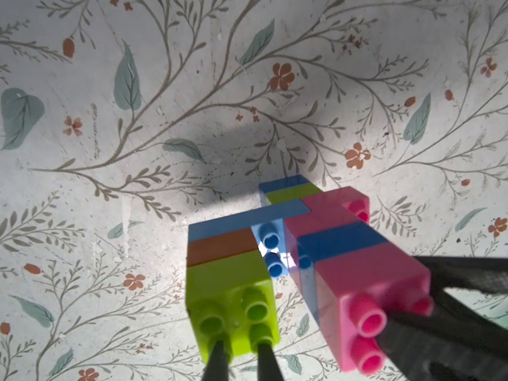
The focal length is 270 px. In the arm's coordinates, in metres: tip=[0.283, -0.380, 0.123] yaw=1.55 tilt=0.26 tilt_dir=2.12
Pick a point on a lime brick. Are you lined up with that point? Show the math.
Lime brick: at (229, 281)
Spot straight below the gripper: (249, 349)
Gap right in the picture ≈ -0.005 m
Gap up in the picture ≈ 0.023 m
Picture right, in the arm's axes = (cos(yaw), sin(yaw)) = (cos(1.55), sin(1.55)) = (0.021, 1.000)
Picture up, in the arm's axes = (-sin(yaw), cos(yaw)) = (-1.000, 0.021)
Move = gap right · picture right + gap up · picture up = -0.005 · (0.021, 1.000) + 0.023 · (-1.000, 0.021) = (-0.023, -0.005) m
Target = tip + move = (0.283, -0.380) + (-0.023, -0.005) = (0.260, -0.385) m
Length of the move = √((-0.023)² + (-0.005)²) = 0.024 m
Lined up (within 0.02 m)? 0.024 ≥ 0.02, so no
